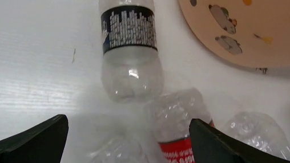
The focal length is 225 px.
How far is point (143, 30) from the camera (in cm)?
20.9
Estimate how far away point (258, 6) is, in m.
0.167
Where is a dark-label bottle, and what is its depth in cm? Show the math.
Pixel: (129, 33)
Opposite edges: (101, 31), (154, 29)
Size in pixels = sqrt((154 - 101)^2 + (31 - 29)^2) = 53 px
Actual size: about 5.3 cm
Distance = focal length * actual size / size in pixels = 225 * 5.3 / 53 = 22.5 cm
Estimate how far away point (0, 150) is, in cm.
8.6
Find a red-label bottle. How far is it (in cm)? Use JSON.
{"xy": [185, 158], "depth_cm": 21.3}
